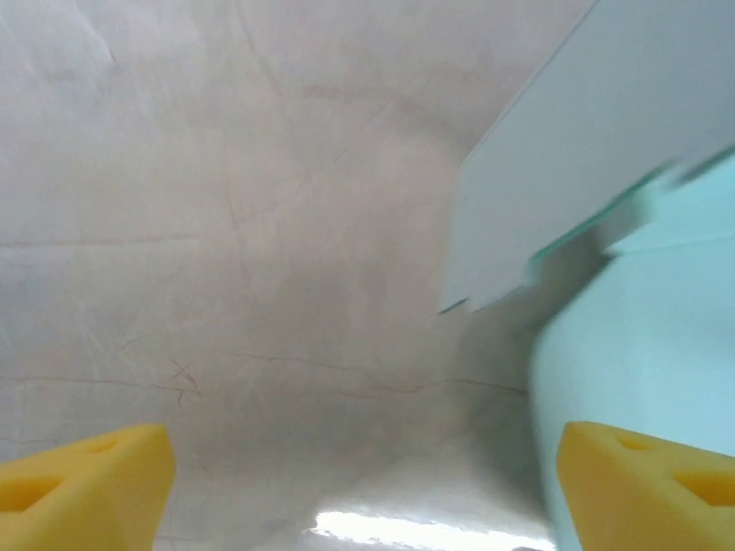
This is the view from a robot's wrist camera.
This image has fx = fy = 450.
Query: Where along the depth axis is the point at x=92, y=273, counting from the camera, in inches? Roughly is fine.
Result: 5 inches
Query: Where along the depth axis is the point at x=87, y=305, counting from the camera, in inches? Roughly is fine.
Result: 5 inches
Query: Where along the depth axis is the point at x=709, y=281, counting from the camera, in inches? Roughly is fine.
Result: 6 inches
